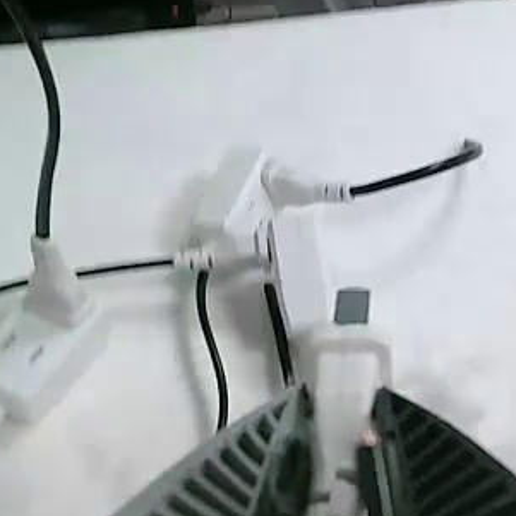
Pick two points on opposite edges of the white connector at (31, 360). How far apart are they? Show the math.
Actual span ≈ 5.5 cm
Edges: (5, 413), (75, 276)
Span in the image = sqrt((75 - 5)^2 + (413 - 276)^2) = 154 px
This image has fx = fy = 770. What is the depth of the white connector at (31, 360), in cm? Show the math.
Depth = focal length * actual span / span in the image = 770 * 5.5 / 154 = 27.5 cm
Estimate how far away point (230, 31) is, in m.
0.44
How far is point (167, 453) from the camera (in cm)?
28.0
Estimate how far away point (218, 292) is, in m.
0.33
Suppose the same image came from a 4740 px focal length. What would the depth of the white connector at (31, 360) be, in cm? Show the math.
Depth = focal length * actual span / span in the image = 4740 * 5.5 / 154 = 169.3 cm
